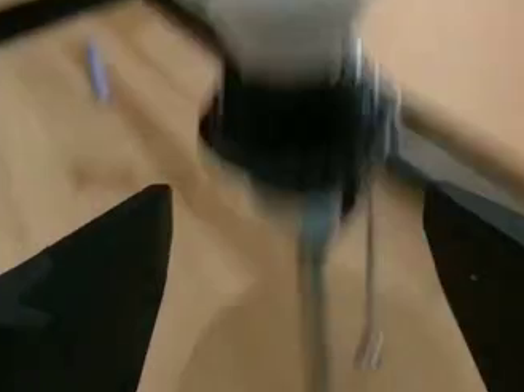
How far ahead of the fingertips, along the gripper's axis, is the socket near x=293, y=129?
57 millimetres.

